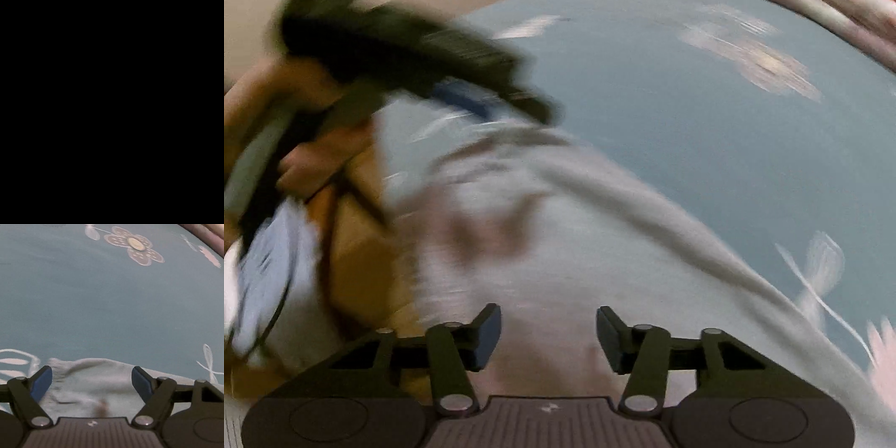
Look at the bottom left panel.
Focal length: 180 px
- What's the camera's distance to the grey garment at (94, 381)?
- Its depth is about 224mm.
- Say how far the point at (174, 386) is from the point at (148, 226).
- Somewhere around 665mm.
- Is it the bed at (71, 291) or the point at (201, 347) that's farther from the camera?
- The point at (201, 347) is further away.
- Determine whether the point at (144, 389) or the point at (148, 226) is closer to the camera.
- the point at (144, 389)
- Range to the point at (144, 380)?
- 113mm.
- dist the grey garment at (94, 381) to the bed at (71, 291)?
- Roughly 155mm in a straight line.
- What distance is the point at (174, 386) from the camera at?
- I'd estimate 92mm.
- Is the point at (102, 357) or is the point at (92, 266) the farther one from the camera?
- It would be the point at (92, 266).
